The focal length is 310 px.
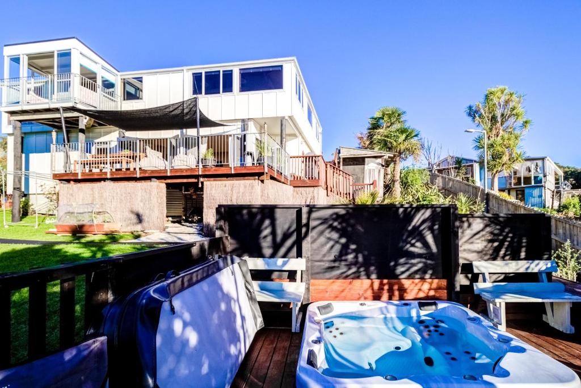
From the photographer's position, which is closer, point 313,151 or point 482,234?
point 482,234

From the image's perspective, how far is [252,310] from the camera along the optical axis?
3527mm

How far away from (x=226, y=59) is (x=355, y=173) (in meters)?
8.38

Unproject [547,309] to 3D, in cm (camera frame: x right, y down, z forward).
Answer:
(318, 143, 381)

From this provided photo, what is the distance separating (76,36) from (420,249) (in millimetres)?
15927

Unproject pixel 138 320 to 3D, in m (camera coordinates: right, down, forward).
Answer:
(-0.81, 0.67, 1.64)

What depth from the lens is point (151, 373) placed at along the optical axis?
159 cm

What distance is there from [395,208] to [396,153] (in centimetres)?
1116

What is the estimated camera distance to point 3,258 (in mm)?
5770

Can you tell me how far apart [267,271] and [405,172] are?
13.6 metres

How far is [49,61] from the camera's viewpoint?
1424 cm

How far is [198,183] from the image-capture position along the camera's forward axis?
33.8 ft

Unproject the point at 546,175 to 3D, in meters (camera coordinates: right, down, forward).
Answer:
(19.34, -1.41, 23.22)

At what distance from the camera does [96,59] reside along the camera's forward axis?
46.0 ft

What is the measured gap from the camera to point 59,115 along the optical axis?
42.5 ft

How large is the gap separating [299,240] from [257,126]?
10.0 m

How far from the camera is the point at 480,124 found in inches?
923

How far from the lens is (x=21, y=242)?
7547 mm

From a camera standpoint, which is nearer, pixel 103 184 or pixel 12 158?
pixel 103 184

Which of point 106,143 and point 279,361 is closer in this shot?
point 279,361

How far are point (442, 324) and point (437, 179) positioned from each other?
1893 centimetres

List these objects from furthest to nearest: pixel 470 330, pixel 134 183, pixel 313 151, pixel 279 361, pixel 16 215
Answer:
pixel 313 151 → pixel 16 215 → pixel 134 183 → pixel 470 330 → pixel 279 361

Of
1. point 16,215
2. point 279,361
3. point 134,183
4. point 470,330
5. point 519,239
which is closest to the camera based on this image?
point 279,361
